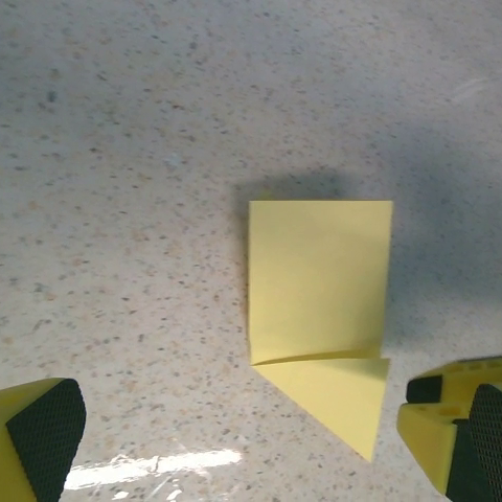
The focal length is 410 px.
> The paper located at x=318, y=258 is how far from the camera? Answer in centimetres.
24.9 centimetres
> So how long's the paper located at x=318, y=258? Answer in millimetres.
142 millimetres
